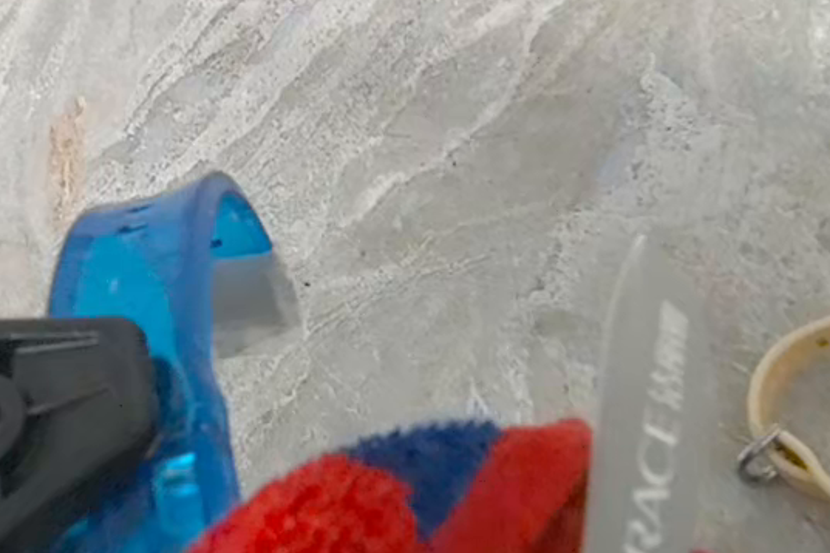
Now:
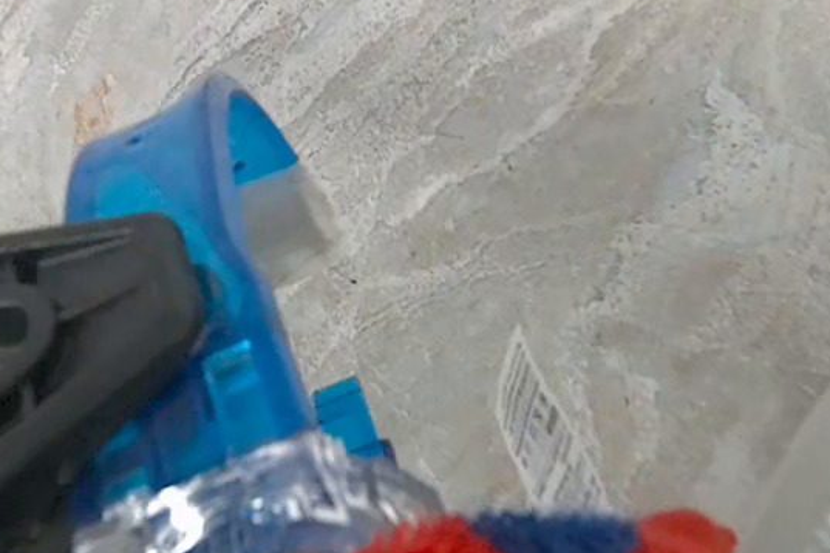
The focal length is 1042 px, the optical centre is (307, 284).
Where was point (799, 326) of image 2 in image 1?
[732, 305]
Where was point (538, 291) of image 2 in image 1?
[481, 284]
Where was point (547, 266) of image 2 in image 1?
[490, 259]
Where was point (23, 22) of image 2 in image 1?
[3, 51]
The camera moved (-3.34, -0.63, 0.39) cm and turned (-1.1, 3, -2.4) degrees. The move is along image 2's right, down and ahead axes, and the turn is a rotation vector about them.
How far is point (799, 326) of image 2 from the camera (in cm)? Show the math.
Match in image 1: (732, 305)
Lens distortion: small
With the camera's turn undone = (732, 305) rotated by (1.1, -3, 2.4) degrees = (669, 301)
Parallax in x = 669 − 799 = -130 px
Pixels from centre = 669 − 307 = 362 px
Depth = (focal length × move right − pixels from centre × move ahead) ÷ parallax = (1042 × (-3.34) − 362 × 0.39) ÷ (-130) = (-3480.28 − 141.18) ÷ (-130) = -3621.46 ÷ (-130) = 27.9 cm
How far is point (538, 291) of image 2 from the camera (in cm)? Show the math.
Match in image 1: (481, 284)
Lens distortion: small
With the camera's turn undone = (481, 284) rotated by (1.1, -3, 2.4) degrees = (426, 270)
Parallax in x = 426 − 538 = -112 px
Pixels from centre = 426 − 307 = 119 px
Depth = (focal length × move right − pixels from centre × move ahead) ÷ parallax = (1042 × (-3.34) − 119 × 0.39) ÷ (-112) = (-3480.28 − 46.41) ÷ (-112) = -3526.69 ÷ (-112) = 31.5 cm
